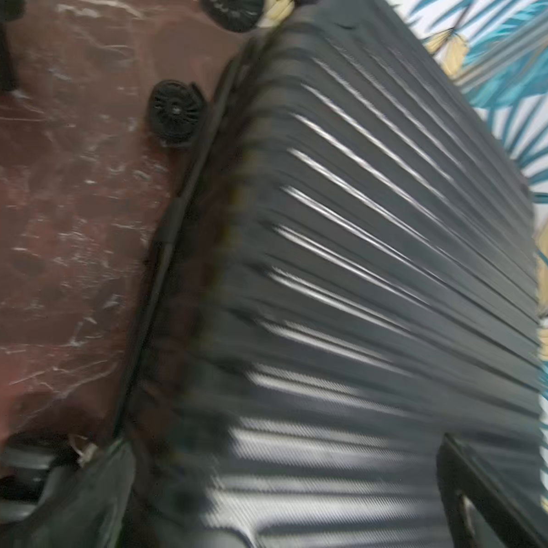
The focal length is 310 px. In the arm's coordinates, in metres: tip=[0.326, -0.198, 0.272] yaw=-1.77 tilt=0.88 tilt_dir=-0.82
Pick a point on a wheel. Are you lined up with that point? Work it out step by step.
Wheel: pixel (175, 109)
Going straight down, the gripper lands at: (135, 375)
Error right in the picture ~ 0.011 m
Error up in the picture ~ 0.264 m
Picture right, in the arm's axes = (cos(yaw), sin(yaw)) = (cos(-1.77), sin(-1.77)) = (-0.198, -0.980)
Picture up, in the arm's axes = (-sin(yaw), cos(yaw)) = (0.980, -0.198)
Move = error right * picture right + error up * picture up = 0.011 * (-0.198, -0.980) + 0.264 * (0.980, -0.198) = (0.257, -0.063) m
Target = tip + move = (0.326, -0.198) + (0.257, -0.063) = (0.583, -0.261) m
Length of the move = sqrt(0.257**2 + (-0.063)**2) = 0.265 m
Lined up (within 0.02 m)? 0.265 >= 0.02, so no
